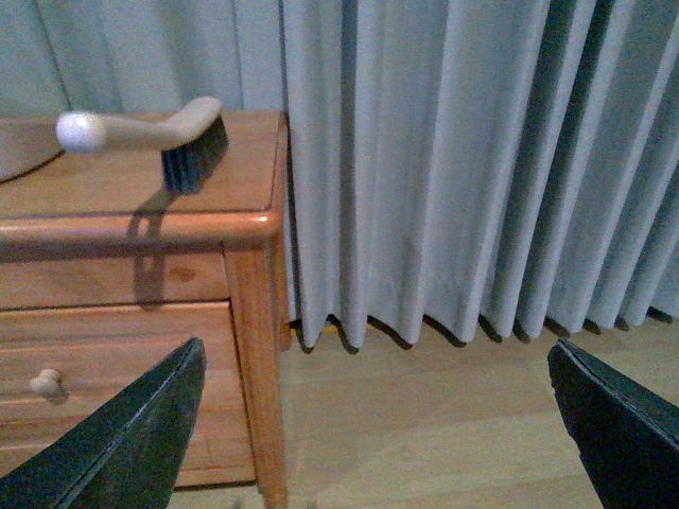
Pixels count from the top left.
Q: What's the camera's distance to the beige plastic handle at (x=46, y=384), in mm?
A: 423
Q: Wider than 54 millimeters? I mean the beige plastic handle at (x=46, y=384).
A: No
